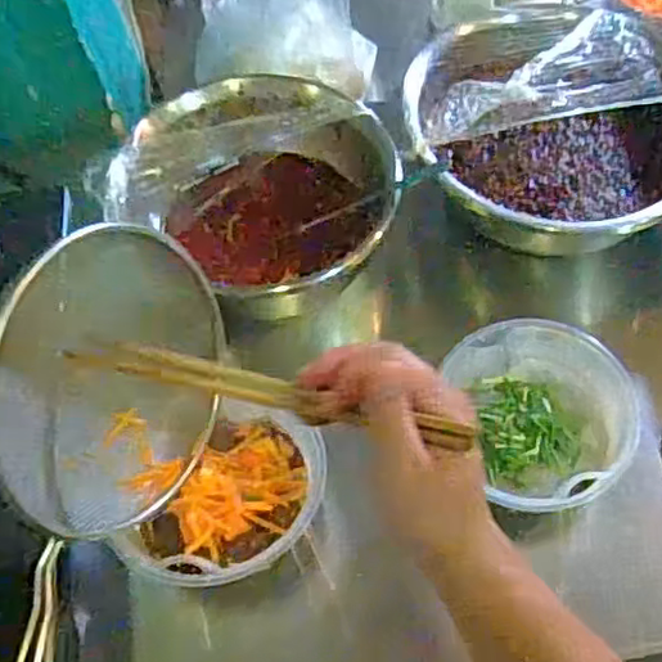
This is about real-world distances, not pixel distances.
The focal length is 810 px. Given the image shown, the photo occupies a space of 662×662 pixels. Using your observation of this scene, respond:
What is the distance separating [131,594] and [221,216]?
1.186ft

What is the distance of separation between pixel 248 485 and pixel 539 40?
552 mm

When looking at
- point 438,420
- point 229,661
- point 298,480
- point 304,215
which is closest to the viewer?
point 438,420

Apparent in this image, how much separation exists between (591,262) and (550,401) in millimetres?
275

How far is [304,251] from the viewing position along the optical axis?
84.2 centimetres

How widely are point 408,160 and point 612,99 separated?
8.90 inches

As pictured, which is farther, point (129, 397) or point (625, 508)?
point (625, 508)

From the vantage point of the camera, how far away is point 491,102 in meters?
0.776

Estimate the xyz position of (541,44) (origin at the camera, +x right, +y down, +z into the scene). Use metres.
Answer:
(0.224, -0.302, 0.844)

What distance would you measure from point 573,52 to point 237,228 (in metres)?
0.394

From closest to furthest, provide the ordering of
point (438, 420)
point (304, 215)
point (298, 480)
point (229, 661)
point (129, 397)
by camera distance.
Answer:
point (438, 420) → point (129, 397) → point (298, 480) → point (229, 661) → point (304, 215)

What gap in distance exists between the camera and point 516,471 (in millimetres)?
639

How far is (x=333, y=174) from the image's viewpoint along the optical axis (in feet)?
2.733

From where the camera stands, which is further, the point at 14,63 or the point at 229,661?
the point at 14,63

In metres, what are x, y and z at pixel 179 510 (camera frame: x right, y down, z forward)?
(-0.112, 0.137, 0.628)

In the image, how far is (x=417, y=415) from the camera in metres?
0.424

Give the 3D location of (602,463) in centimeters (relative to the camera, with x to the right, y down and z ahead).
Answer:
(22.2, 10.9, 63.1)

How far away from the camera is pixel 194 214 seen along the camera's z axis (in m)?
0.809

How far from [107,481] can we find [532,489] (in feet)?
1.039

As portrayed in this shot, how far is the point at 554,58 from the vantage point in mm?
833

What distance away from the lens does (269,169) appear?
82.3cm

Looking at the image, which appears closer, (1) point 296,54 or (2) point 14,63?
(2) point 14,63

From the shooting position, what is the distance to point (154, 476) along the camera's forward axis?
0.571m
